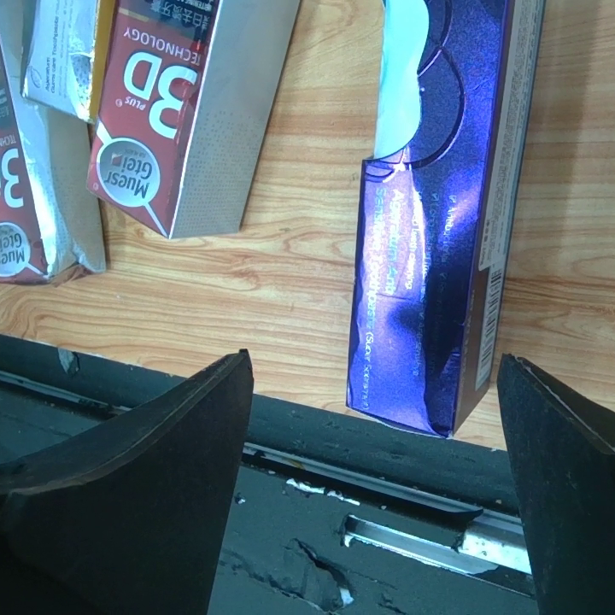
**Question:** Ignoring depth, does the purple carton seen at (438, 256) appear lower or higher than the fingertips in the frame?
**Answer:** higher

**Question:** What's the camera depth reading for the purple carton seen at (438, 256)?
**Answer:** about 16.1 cm

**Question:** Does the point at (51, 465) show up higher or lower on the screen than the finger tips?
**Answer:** lower

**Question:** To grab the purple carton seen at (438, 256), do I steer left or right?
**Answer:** right

